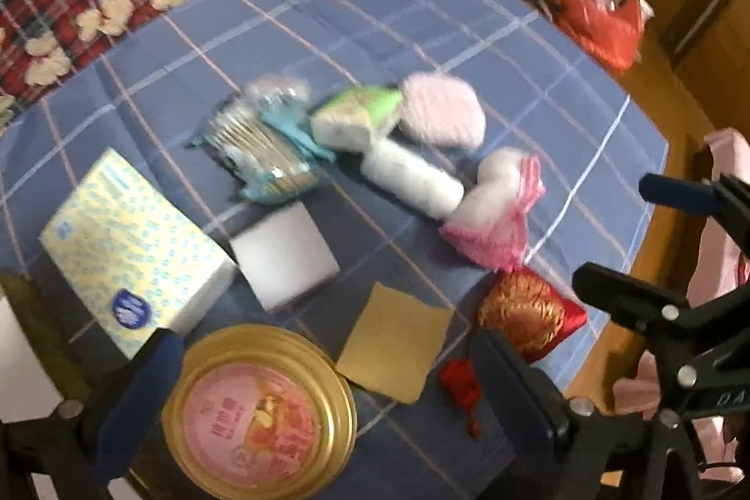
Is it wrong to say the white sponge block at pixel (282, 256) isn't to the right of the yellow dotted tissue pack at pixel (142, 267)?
yes
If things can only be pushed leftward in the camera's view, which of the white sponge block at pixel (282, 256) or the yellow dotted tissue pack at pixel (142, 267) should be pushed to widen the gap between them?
the yellow dotted tissue pack
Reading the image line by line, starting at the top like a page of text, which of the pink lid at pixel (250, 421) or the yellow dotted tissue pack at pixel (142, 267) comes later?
the pink lid
